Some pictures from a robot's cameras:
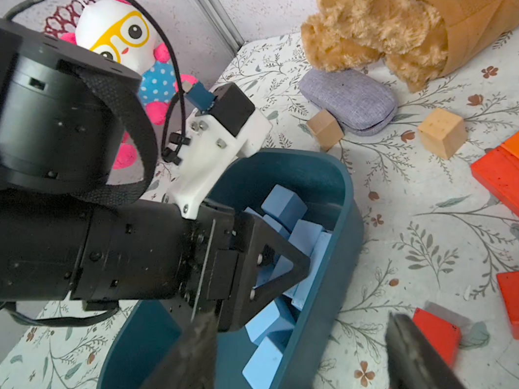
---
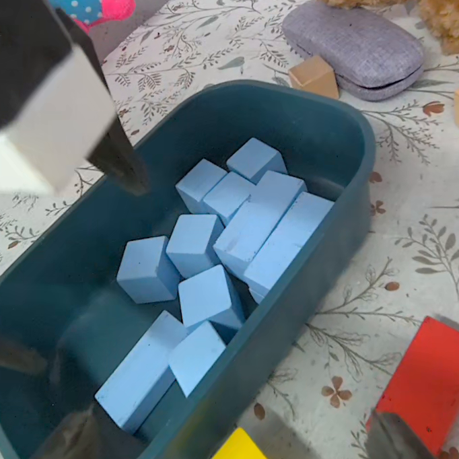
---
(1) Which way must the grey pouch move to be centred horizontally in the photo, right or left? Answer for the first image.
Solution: Left
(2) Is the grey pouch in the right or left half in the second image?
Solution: Right
